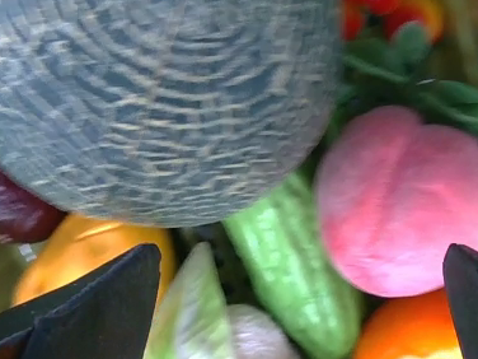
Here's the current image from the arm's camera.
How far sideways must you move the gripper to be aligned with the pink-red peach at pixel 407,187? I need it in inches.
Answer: It's 1.5in right.
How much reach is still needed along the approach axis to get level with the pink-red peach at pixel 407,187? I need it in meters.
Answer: Approximately 0.032m.
